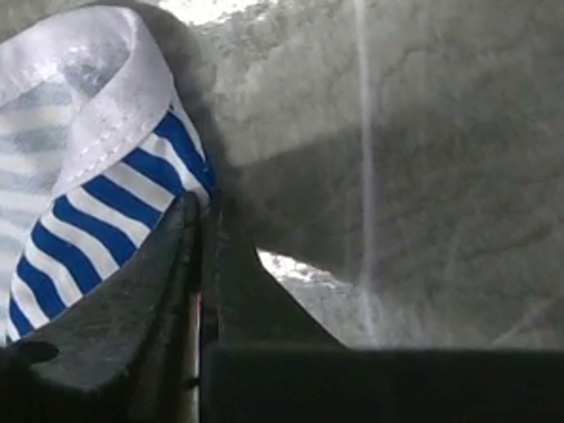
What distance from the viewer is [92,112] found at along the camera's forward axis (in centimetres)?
14.6

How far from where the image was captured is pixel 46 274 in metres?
0.16

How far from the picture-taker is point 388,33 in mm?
126

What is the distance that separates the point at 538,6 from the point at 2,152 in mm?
114

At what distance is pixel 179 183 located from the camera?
14.7 centimetres

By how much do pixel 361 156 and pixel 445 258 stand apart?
2.4 cm

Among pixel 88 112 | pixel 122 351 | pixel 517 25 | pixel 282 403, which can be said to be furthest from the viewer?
pixel 88 112

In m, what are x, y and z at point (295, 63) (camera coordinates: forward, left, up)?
(0.134, -0.002, 0.027)

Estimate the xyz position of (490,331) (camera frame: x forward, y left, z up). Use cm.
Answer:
(14.3, -3.8, -2.2)

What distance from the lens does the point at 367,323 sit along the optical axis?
0.496ft

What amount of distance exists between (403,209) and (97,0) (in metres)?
0.07

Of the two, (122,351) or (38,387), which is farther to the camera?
(122,351)

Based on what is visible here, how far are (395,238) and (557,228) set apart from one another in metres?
0.03

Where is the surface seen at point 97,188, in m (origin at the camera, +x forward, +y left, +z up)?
(0.153, 0.038, 0.005)

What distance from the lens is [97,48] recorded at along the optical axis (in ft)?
0.47

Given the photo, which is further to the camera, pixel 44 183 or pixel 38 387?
pixel 44 183

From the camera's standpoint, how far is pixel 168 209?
0.443 feet

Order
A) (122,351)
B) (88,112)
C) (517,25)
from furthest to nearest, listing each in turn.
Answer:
(88,112) > (517,25) > (122,351)

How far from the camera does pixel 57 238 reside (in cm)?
15.9

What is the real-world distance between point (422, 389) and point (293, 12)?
0.345 feet

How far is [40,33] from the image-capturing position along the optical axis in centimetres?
14.7

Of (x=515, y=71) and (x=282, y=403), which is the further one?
(x=515, y=71)
